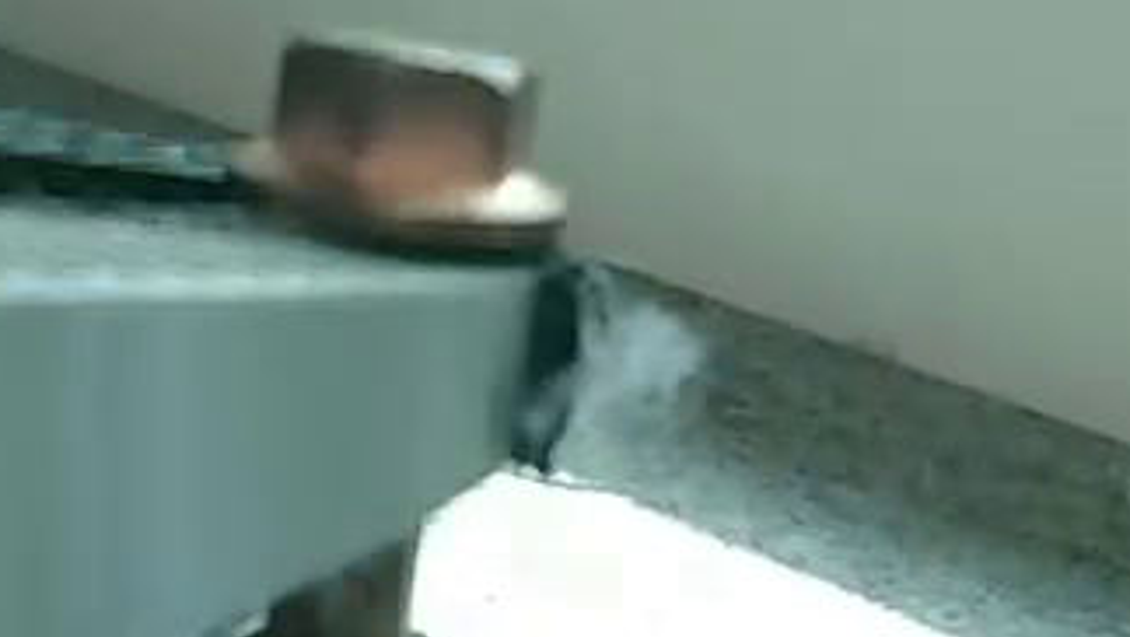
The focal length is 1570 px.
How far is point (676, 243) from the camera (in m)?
0.52
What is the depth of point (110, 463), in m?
0.07
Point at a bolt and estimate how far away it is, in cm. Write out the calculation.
Location: (400, 141)
Endpoints: (393, 239), (425, 46)
Apparent size = sqrt((425 - 393)^2 + (239 - 46)^2) = 196 px
Physical size ≈ 1.2 cm
Distance = focal length * physical size / apparent size = 1570 * 1.2 / 196 = 9.6 cm
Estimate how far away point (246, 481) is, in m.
0.08
